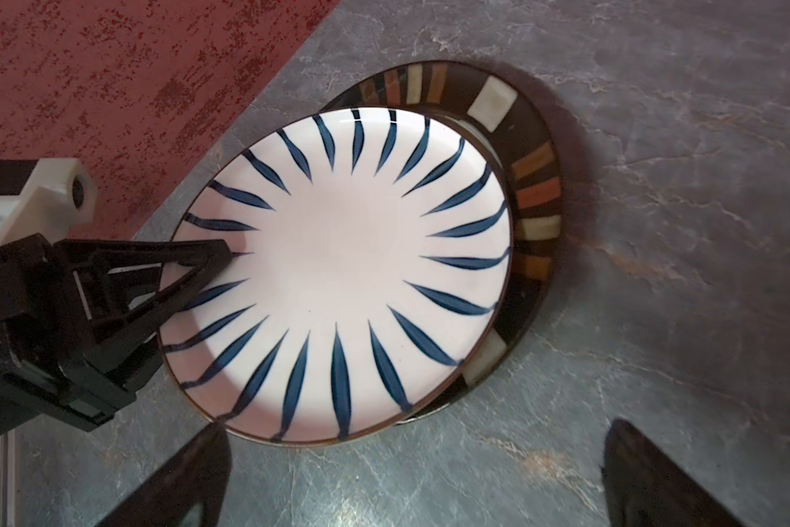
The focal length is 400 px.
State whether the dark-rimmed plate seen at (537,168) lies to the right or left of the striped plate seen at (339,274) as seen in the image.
right
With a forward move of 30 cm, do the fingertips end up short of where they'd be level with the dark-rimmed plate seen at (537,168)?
nope
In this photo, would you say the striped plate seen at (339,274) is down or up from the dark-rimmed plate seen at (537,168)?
down
